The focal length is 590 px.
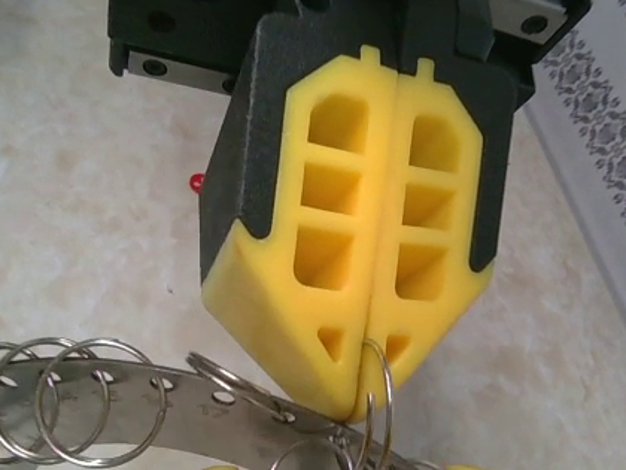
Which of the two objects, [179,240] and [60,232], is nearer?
[60,232]

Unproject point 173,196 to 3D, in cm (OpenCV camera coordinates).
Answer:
(-11.2, -3.1, 48.4)

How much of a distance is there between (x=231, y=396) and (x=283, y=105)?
5.7cm

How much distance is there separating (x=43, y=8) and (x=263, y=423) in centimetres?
54.4

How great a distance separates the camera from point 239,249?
97mm

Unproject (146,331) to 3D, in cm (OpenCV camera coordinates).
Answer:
(-11.4, 6.7, 40.4)

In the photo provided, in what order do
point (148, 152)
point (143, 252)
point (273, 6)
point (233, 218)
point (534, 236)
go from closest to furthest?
point (233, 218)
point (273, 6)
point (143, 252)
point (148, 152)
point (534, 236)

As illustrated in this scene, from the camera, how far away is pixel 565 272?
671 mm

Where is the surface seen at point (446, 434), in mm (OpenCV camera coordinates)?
(108, 162, 461)

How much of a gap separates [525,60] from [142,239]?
1.150 feet

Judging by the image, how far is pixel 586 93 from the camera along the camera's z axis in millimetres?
823

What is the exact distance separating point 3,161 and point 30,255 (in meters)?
0.082

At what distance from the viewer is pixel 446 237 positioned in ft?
0.359

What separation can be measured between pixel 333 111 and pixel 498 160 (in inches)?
1.35

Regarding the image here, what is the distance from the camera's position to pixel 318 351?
100mm

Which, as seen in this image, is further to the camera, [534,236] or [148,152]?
[534,236]

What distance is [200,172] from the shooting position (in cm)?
51.2

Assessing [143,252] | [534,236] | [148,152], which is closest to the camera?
[143,252]

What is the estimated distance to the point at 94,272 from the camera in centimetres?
41.3

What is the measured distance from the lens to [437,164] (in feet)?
0.382

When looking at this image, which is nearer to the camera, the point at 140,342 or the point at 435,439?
the point at 140,342

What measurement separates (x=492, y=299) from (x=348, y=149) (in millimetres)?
514

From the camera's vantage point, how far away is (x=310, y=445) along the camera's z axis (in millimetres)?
114
